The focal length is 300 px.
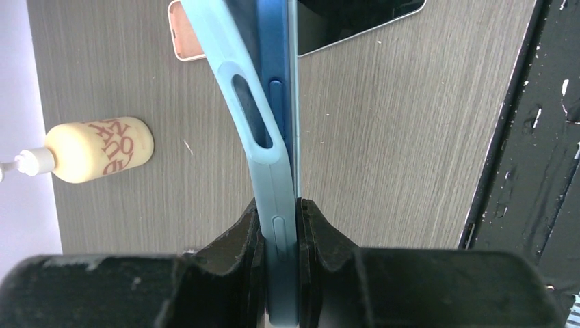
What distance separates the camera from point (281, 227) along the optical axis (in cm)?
9.2

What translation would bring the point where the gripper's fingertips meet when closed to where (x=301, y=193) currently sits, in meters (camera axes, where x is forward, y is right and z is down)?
(0.240, 0.019, 0.019)

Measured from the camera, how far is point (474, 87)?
293 mm

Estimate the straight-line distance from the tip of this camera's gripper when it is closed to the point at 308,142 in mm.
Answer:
226

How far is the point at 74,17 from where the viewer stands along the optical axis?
454 millimetres

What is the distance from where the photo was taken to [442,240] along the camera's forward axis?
13.37 inches

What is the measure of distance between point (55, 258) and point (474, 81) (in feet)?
1.13

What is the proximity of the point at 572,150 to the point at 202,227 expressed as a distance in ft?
1.51

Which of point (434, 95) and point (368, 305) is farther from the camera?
point (434, 95)

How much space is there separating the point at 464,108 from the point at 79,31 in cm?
55.3

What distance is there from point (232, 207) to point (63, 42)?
38.9 cm

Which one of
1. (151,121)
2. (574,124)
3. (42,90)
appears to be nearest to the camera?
(574,124)

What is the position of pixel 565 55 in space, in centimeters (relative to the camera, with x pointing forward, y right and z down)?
(26.2, 24.6, -9.7)

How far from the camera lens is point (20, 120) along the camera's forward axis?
52.7 cm

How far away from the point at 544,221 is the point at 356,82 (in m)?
0.24

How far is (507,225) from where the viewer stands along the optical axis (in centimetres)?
31.1

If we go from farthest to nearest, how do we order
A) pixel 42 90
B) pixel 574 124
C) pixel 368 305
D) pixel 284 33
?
pixel 42 90, pixel 574 124, pixel 284 33, pixel 368 305

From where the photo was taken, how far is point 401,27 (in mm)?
302

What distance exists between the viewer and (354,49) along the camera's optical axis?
12.72 inches

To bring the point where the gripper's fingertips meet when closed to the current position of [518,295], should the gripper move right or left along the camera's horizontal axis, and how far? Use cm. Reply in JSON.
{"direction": "right", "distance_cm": 2.8}

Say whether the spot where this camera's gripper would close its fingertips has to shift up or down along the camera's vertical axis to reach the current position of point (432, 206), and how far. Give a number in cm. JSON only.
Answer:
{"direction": "down", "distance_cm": 2.9}

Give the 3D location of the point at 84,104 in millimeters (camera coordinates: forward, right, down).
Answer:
(494, -347, -101)

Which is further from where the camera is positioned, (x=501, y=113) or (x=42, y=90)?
(x=42, y=90)

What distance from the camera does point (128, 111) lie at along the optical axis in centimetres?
46.2

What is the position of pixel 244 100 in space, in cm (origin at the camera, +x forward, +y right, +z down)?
(7.6, -1.2, -1.7)

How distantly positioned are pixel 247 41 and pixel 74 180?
399 millimetres

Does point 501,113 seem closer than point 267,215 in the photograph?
No
